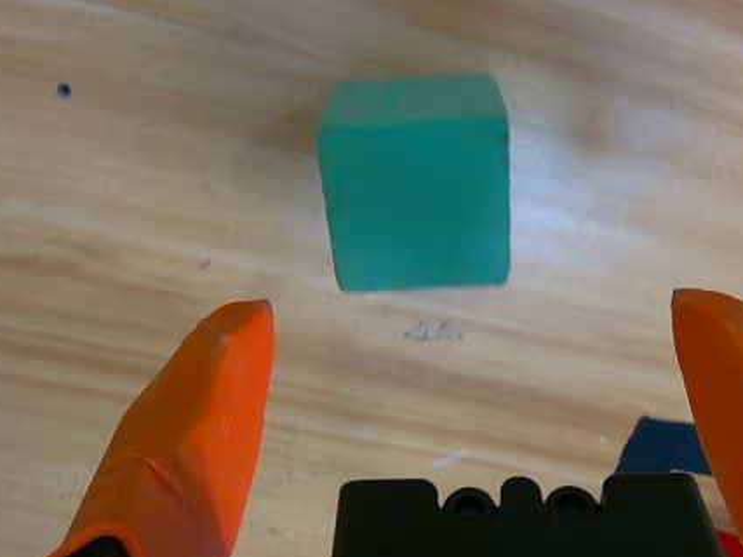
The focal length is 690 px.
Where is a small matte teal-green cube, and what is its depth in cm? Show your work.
Position in the image: (415, 181)
Edge pixels: (322, 189), (508, 178)
Span in the image = √((508 − 322)² + (189 − 178)²) = 186 px
True span ≈ 4.0 cm
Depth = focal length × true span ÷ span in the image = 690 × 4.0 ÷ 186 = 14.8 cm
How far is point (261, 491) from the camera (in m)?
0.246
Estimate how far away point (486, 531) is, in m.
0.074
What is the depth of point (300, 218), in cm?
19.5
